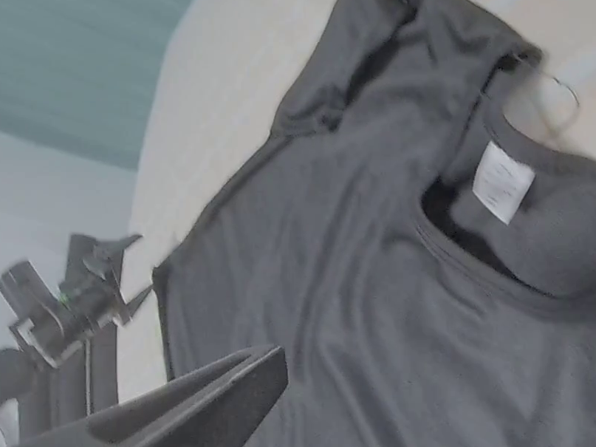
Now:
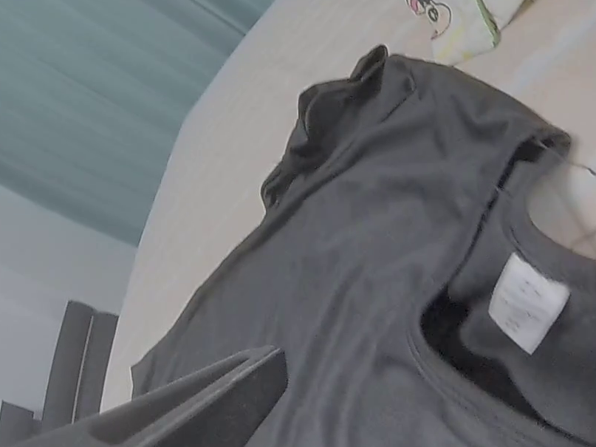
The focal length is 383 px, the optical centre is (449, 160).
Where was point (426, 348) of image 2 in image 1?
[426, 222]
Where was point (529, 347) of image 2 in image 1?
[505, 218]
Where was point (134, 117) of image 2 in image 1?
[117, 43]
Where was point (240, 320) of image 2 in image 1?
[256, 221]
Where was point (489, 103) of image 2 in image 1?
[473, 21]
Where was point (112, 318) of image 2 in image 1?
[118, 243]
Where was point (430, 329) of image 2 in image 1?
[428, 208]
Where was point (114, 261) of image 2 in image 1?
[115, 188]
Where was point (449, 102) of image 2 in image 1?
[439, 19]
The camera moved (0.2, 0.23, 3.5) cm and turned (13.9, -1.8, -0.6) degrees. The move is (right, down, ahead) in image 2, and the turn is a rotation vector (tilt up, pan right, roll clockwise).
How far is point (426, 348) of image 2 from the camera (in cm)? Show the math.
In image 1: (426, 222)
Lens distortion: too large to triangulate
Estimated depth ≈ 13.4 cm
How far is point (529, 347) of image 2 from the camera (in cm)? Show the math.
In image 1: (505, 218)
Lens distortion: too large to triangulate
Estimated depth ≈ 12.4 cm
